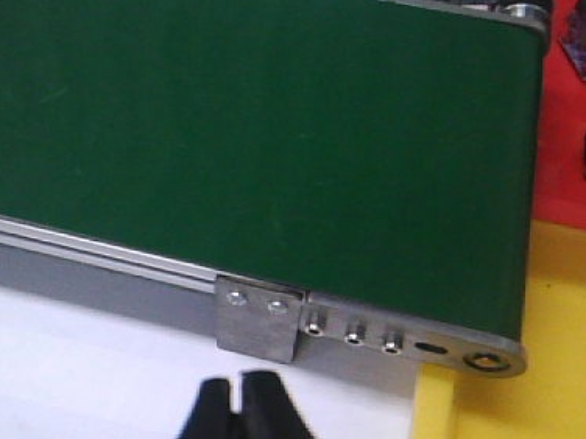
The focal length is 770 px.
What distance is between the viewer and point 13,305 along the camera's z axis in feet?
1.120

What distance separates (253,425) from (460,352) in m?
0.198

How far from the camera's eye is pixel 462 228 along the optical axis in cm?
29.7

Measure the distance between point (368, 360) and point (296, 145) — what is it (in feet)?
0.336

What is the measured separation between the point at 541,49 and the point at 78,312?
0.236 m

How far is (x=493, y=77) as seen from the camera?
0.335m

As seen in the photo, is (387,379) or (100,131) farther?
(387,379)

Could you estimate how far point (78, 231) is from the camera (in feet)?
0.930

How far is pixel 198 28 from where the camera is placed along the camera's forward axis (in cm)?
33.7

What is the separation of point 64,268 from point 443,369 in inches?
6.91

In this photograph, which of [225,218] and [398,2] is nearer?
[225,218]

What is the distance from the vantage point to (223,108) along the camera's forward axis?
31.7 cm

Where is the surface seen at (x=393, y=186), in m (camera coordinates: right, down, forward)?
(0.039, -0.013, 0.304)

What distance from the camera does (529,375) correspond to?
0.341 meters

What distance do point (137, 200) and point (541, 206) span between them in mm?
179

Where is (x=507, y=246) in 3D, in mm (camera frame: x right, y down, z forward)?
(79, 10, 294)

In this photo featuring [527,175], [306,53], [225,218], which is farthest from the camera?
[306,53]

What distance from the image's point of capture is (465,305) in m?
0.281

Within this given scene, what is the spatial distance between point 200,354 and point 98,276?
0.201 feet

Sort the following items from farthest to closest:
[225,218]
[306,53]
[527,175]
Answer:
[306,53]
[527,175]
[225,218]

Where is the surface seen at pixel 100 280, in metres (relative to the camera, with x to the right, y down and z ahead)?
(-0.090, 0.029, 0.351)

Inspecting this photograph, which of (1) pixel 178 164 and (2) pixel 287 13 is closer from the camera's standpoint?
(1) pixel 178 164

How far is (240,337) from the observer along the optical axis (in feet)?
1.057
